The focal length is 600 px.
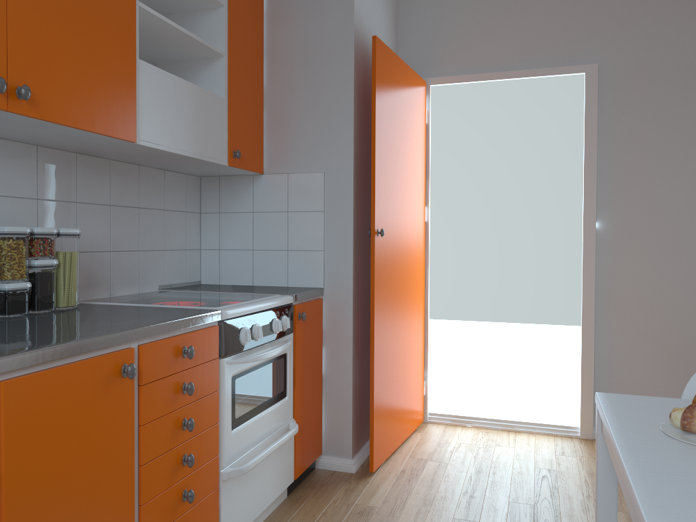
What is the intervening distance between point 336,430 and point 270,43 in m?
1.90

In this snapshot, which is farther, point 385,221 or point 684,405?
point 385,221

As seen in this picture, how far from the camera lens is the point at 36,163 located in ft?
6.79

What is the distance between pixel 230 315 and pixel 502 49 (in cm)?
241

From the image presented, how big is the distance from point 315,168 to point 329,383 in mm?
1027

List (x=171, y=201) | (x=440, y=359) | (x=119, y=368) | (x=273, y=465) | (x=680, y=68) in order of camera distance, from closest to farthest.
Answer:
(x=119, y=368) < (x=273, y=465) < (x=171, y=201) < (x=680, y=68) < (x=440, y=359)

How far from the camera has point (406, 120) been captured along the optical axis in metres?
3.20

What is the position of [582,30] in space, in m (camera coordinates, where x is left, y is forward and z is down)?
(-1.39, 3.32, -1.23)

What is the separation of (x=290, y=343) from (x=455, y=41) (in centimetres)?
217

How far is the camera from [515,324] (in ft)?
51.9

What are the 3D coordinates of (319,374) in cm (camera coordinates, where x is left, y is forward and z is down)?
(5, 282, 56)

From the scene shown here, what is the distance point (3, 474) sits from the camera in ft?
3.79

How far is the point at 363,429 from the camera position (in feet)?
9.95

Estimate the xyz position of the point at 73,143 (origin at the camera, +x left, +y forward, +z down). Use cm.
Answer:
(86, 203, -37)

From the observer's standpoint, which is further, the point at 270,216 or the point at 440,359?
the point at 440,359

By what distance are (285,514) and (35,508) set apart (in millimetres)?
1347

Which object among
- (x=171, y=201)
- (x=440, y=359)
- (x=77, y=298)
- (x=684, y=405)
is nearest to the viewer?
(x=684, y=405)

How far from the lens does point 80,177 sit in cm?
227

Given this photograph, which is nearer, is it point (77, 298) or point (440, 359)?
point (77, 298)

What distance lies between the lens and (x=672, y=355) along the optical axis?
321 centimetres

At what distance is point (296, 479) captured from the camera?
266 cm

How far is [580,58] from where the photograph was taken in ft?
10.9

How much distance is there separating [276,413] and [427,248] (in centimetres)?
161
